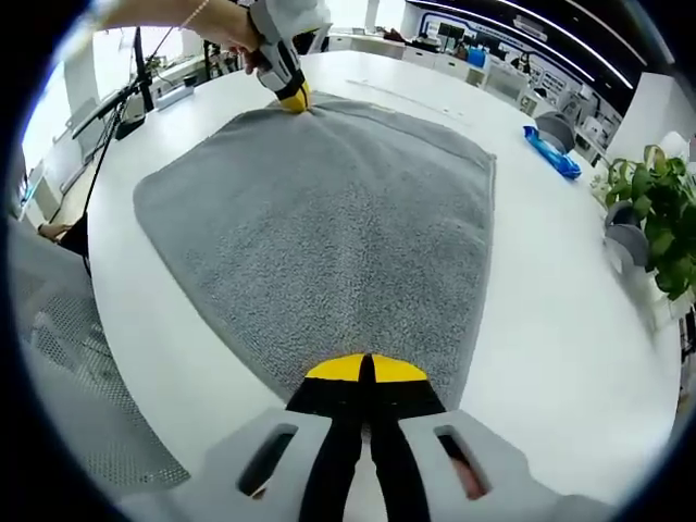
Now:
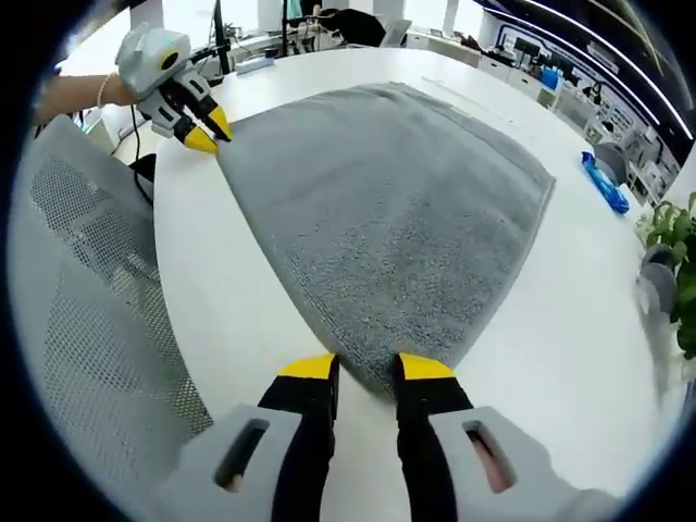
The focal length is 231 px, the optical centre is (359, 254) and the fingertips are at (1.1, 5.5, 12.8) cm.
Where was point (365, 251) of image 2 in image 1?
[327, 314]
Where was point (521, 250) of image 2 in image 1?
[485, 252]
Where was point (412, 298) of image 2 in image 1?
[389, 351]
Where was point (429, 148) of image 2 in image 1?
[359, 160]
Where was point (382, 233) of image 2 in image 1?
[339, 286]
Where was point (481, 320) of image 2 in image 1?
[467, 344]
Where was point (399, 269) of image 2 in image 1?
[367, 325]
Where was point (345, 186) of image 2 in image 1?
[280, 233]
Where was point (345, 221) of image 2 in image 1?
[296, 281]
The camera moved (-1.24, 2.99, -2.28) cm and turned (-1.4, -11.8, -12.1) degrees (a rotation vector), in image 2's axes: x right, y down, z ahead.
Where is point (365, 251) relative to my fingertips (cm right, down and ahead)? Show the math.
In image 1: (327, 314)
Lens distortion: small
With the camera's turn undone = (327, 314) rotated by (1.4, 11.8, 12.1) degrees = (363, 304)
Parallax in y = 304 - 251 = 53 px
Pixels from centre = 304 - 254 = 50 px
Depth = (focal length · move down - pixels from centre · move ahead) / parallax = (231 · 2.99 - 50 · (-2.28)) / 53 = (690.69 - (-114)) / 53 = 804.69 / 53 = 15.2 cm
Right of the camera = (x - centre x) · depth / focal length = (365 - 359) · 15.2 / 231 = 0.4 cm
Down from the camera = (y - centre y) · depth / focal length = (251 - 254) · 15.2 / 231 = -0.2 cm
From the fingertips = (right, down, depth) - fingertips = (0.4, -0.2, 15.2) - (1.1, 5.5, 12.8) = (-0.7, -5.7, 2.4) cm
Between the fingers? no
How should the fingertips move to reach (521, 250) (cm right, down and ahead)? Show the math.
In image 1: (485, 252)
Lens distortion: too large to triangulate
Depth by eye ≈ 16.8 cm
Right of the camera ≈ 14.3 cm
Down from the camera ≈ -0.3 cm
From the fingertips = (right, down, depth) - fingertips = (14.3, -0.3, 16.8) - (1.1, 5.5, 12.8) = (13.2, -5.8, 4.0) cm
Between the fingers? no
